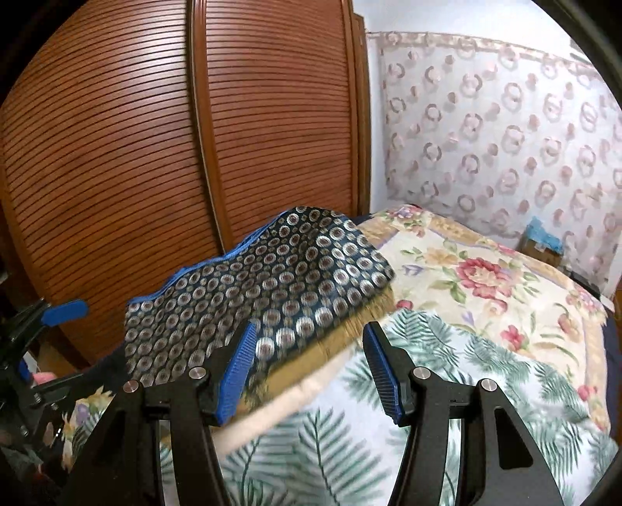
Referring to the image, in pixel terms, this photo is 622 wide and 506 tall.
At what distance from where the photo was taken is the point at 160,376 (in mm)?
172

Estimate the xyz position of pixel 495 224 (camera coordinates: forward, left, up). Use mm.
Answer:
(929, -897, 208)

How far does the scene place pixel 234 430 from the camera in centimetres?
14.0

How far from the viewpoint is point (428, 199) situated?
1129 millimetres

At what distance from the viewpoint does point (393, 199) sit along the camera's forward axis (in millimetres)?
1192

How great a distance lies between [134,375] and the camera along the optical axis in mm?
170

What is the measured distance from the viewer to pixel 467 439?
4.9 centimetres

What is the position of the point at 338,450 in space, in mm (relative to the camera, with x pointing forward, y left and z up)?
(125, -18, -117)

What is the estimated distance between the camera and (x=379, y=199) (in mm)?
1175

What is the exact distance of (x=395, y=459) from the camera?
0.11 m

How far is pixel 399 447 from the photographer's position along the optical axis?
12.1cm

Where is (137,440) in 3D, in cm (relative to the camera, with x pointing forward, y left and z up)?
(3.9, 4.4, -4.4)
